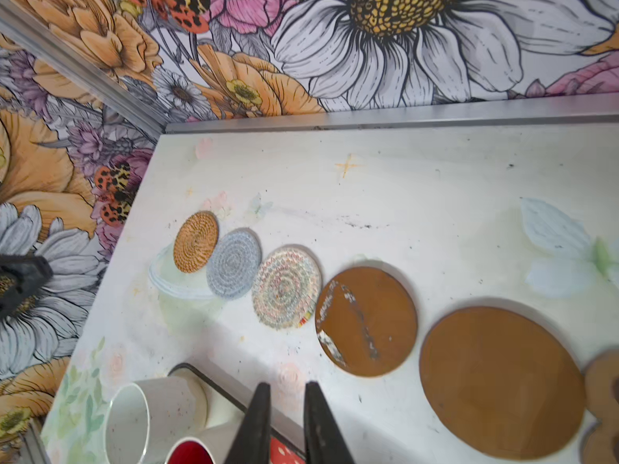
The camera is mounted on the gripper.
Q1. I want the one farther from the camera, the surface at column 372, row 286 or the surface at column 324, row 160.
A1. The surface at column 324, row 160

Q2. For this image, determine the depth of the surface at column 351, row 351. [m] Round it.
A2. 0.28 metres

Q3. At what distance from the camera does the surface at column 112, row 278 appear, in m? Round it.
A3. 0.56 metres

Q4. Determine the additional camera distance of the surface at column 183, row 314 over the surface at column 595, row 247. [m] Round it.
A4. 0.19 metres

